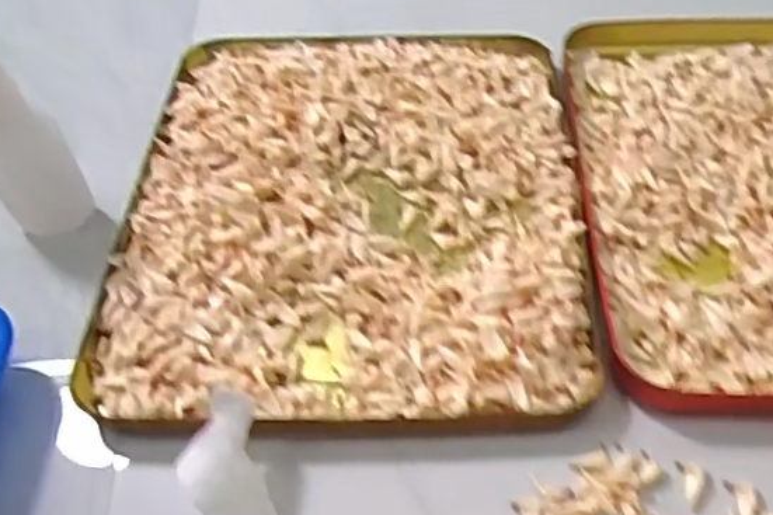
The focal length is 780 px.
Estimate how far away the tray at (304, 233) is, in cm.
35.8
